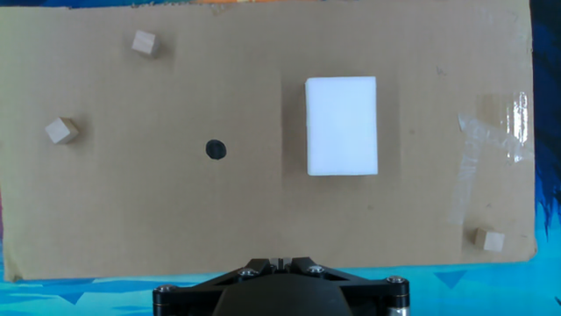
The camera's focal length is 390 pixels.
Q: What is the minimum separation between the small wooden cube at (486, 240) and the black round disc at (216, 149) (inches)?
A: 11.4
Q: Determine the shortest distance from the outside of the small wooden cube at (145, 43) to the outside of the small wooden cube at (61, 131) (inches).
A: 3.9
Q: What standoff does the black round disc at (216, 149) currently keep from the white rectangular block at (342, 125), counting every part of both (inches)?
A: 3.5
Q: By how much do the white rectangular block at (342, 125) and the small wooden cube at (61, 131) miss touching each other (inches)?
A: 9.4
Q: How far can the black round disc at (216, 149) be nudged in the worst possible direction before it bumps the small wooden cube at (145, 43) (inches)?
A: 4.1
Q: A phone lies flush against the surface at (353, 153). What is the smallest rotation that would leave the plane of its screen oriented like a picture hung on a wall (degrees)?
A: 89
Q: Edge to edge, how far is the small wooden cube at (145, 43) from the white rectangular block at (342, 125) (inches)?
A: 6.3
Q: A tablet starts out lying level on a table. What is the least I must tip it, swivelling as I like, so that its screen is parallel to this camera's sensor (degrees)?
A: 2
